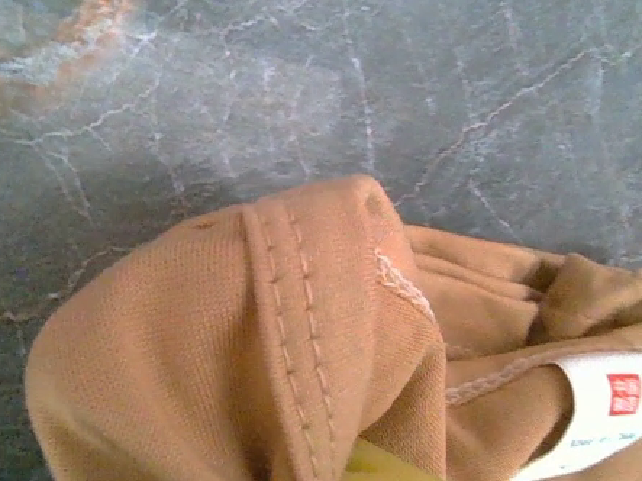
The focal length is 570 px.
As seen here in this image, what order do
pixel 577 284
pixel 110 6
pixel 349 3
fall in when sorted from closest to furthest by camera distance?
pixel 110 6, pixel 349 3, pixel 577 284

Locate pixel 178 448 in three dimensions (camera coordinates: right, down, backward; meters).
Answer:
(-0.016, 0.023, -0.061)

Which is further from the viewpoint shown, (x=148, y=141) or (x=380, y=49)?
(x=380, y=49)

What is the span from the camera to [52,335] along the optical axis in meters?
0.064

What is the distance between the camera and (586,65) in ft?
0.496

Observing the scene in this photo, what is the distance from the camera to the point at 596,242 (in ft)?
0.549

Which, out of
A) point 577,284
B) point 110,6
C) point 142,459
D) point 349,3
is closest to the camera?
point 142,459

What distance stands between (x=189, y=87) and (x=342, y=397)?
0.180ft

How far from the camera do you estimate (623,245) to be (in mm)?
177

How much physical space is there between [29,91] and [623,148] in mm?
156

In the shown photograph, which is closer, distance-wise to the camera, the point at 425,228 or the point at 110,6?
the point at 110,6

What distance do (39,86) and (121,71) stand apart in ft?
0.039

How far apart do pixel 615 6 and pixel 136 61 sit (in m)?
0.129

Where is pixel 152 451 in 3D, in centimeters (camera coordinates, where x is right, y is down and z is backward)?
(-1.8, 2.3, -6.0)

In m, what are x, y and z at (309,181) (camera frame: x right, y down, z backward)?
(-0.002, -0.011, -0.108)

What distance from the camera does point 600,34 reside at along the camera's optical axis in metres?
0.152

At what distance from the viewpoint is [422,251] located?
0.123 metres

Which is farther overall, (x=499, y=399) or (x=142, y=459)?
(x=499, y=399)

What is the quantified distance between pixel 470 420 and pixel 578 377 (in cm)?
2.2

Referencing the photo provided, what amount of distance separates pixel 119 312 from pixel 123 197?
1.17 inches

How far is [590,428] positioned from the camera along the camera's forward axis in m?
0.111

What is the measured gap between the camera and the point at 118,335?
0.205 feet

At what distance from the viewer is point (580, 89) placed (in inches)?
5.95
